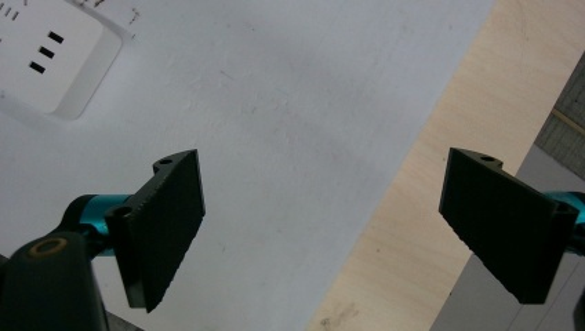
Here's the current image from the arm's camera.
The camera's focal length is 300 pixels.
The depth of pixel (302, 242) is 27.5 centimetres.
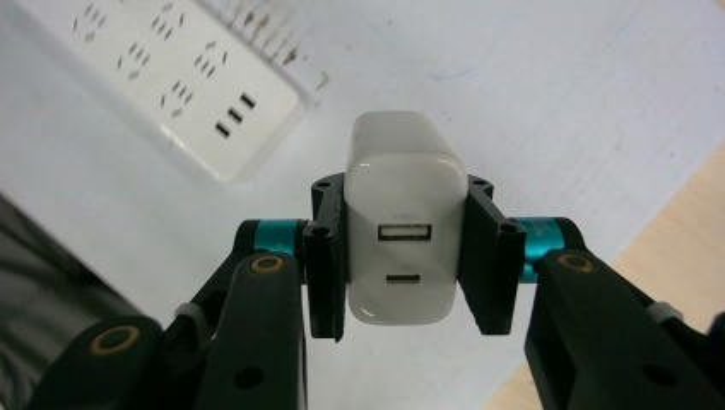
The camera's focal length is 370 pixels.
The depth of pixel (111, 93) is 29.8 centimetres.
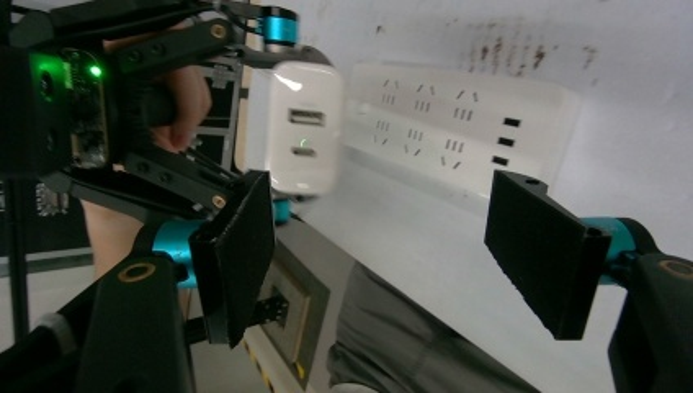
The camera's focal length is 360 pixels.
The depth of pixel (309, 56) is 15.2 centimetres.
